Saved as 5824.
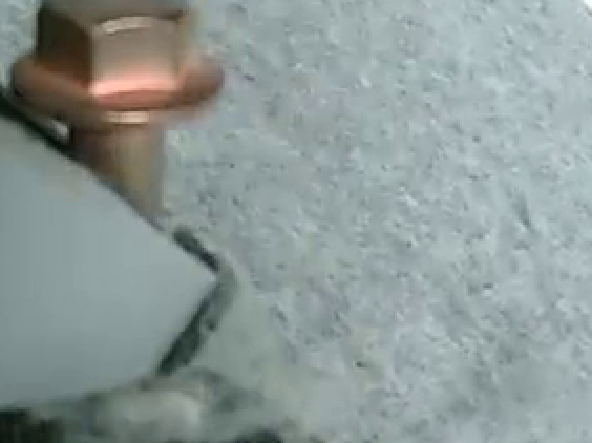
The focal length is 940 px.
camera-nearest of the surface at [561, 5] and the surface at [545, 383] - The surface at [545, 383].
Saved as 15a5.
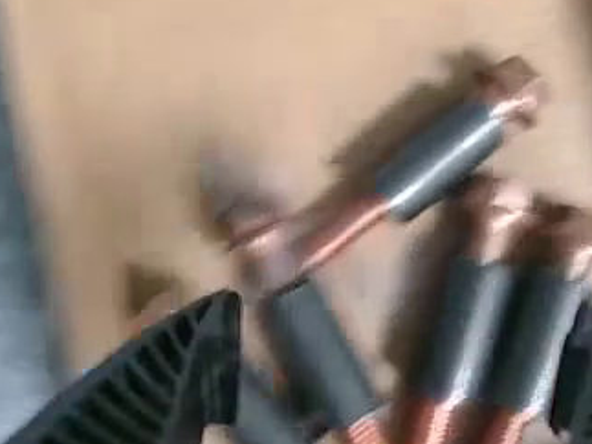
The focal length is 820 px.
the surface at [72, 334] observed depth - 171 millimeters.
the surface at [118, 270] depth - 211 millimeters.
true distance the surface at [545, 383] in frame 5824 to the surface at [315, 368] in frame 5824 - 79 millimeters.
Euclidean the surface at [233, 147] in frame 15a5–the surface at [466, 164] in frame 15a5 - 59 millimeters.
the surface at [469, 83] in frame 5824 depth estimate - 371 millimeters.
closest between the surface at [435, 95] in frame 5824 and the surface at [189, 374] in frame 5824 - The surface at [189, 374] in frame 5824.
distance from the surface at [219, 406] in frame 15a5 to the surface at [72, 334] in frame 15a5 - 63 millimeters.
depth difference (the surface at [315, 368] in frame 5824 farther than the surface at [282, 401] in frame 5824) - 130 millimeters.
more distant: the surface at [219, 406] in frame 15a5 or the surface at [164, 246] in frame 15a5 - The surface at [164, 246] in frame 15a5.
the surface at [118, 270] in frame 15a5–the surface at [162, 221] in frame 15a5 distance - 16 millimeters.
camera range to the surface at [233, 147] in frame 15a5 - 212 millimeters.
